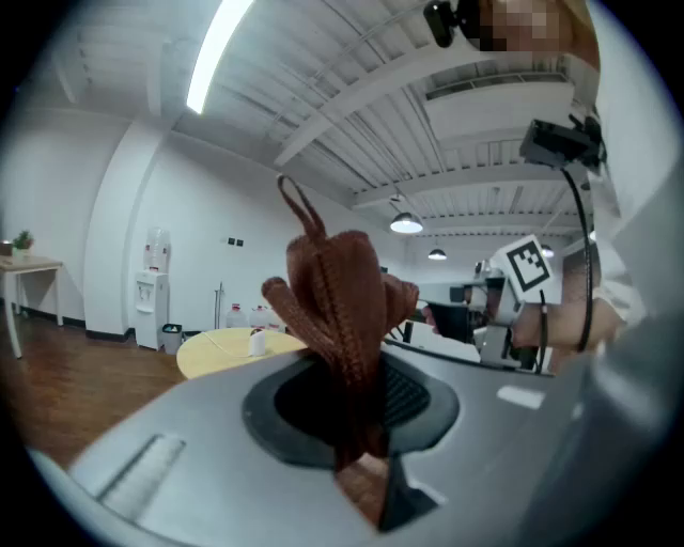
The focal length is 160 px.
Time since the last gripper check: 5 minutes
**Question:** Between the point at column 447, row 271 and the point at column 461, row 168, which is further from where the shot was taken?
**Answer:** point at column 447, row 271

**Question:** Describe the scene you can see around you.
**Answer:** You are in a bright indoor room with white walls, a wooden floor and a white ceiling with exposed beams and hanging lamps. A brown fabric item with a loop stands up close in front of you, with a round-edged yellow table behind it. Further back there is a water dispenser by the wall, and on the right there is a person's arm near some cables and a black-and-white marker.

**Question:** Which is nearer in depth, the point at column 231, row 197 or the point at pixel column 340, row 303?
**Answer:** point at pixel column 340, row 303

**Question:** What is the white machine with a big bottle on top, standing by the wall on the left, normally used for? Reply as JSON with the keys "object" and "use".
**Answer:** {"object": "water dispenser", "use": "dispensing drinking water"}

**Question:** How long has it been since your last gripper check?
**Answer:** It has been 5 minutes since the last gripper check.

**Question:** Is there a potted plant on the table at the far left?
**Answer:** Yes, there is a green plant on the table at the far left.

**Question:** Estimate, in the real 3D scene, the distance from the point at pixel column 340, row 303 to the point at column 400, row 169. (Unit: m) A rough figure will do.
**Answer:** 2.9

